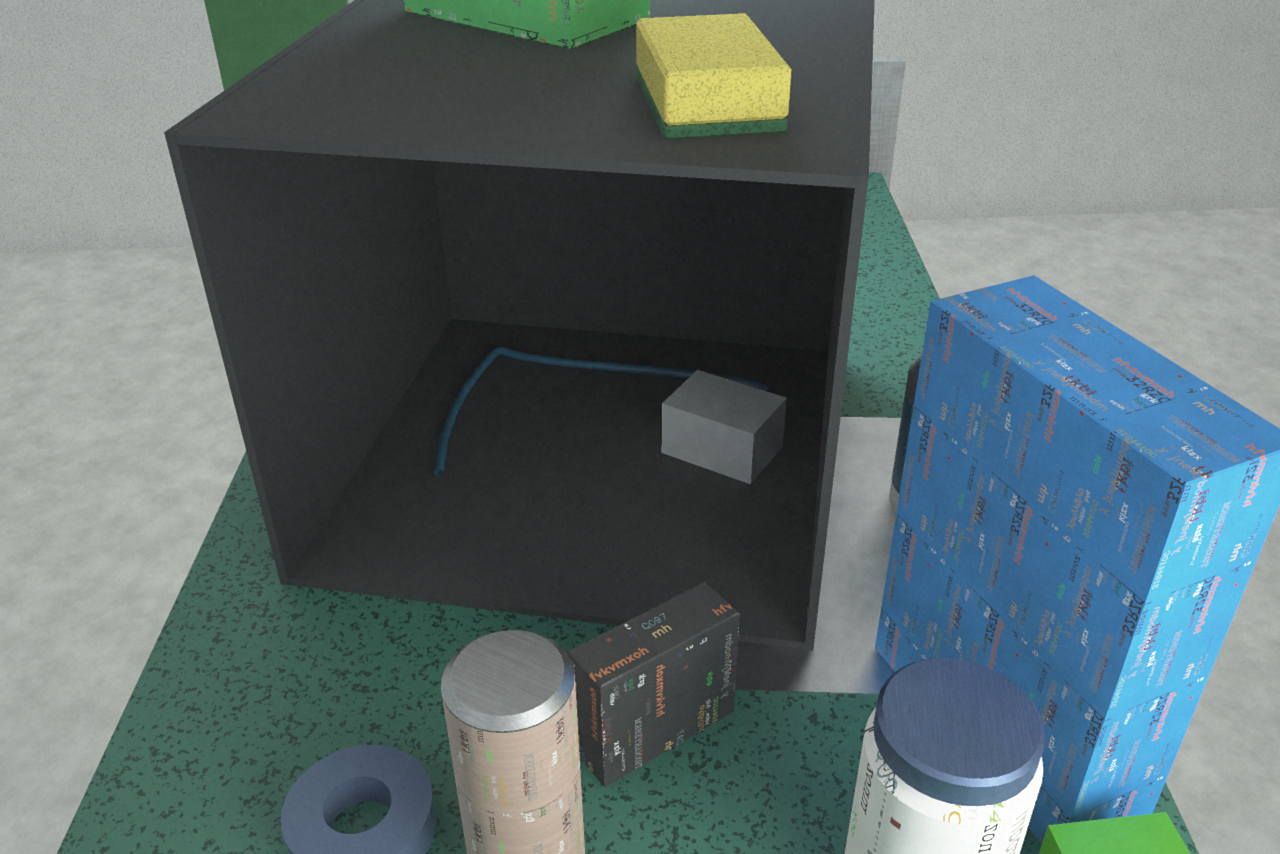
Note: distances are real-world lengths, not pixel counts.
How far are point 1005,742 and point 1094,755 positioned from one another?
0.098 metres

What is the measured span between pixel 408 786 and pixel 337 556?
7.68 inches

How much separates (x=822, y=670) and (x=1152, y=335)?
233.0cm

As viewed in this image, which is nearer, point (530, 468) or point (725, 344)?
point (530, 468)

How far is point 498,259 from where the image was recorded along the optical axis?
0.894 m

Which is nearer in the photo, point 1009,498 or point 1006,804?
point 1006,804

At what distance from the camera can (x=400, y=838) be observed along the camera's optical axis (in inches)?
20.34

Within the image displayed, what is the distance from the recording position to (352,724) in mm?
595

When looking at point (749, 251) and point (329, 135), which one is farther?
point (749, 251)

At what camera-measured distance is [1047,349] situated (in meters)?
0.472

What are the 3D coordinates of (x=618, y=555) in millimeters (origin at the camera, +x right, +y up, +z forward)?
(-13, -79, 693)

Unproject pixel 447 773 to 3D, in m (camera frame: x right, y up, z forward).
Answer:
(-0.097, -0.175, 0.569)

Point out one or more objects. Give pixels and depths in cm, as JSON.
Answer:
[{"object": "jar", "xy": [947, 763], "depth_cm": 40.3}, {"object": "block", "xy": [723, 426], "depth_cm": 73.7}]

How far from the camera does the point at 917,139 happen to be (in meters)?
3.033

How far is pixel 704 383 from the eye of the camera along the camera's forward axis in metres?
0.776

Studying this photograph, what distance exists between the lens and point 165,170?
2.937 m

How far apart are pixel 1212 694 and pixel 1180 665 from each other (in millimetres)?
1478

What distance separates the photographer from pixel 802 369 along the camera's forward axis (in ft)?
2.844
